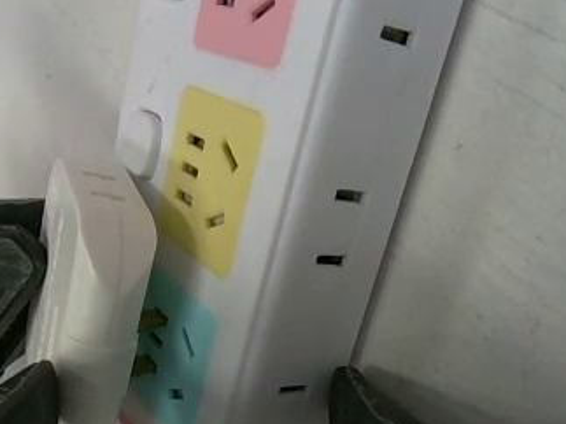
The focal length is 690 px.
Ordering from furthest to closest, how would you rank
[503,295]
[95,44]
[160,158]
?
[95,44] > [160,158] > [503,295]

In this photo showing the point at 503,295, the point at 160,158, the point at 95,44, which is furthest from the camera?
the point at 95,44

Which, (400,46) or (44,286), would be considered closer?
(400,46)

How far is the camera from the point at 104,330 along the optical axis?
140mm

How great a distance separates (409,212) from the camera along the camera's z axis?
142 millimetres

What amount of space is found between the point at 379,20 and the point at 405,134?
0.021m

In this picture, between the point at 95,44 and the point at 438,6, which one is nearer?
the point at 438,6

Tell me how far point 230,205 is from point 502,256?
51mm

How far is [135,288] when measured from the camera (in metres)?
0.143

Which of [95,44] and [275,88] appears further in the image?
[95,44]

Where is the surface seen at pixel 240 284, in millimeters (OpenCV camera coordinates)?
(-8, 14, 133)

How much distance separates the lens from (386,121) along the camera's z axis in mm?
128

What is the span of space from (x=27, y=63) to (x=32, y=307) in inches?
8.05

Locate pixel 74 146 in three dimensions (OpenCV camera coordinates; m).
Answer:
(-0.087, -0.027, 0.285)

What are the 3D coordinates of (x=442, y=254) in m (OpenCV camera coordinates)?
(0.030, 0.009, 0.134)

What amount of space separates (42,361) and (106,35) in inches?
6.35

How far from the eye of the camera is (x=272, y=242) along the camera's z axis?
12.7cm

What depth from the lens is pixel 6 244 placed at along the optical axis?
165 millimetres

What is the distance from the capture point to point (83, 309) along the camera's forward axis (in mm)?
139

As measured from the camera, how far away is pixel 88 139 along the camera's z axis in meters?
0.274

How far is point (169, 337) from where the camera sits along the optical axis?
0.153 m

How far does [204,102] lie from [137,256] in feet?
0.115

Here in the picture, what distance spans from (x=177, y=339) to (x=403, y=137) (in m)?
0.064
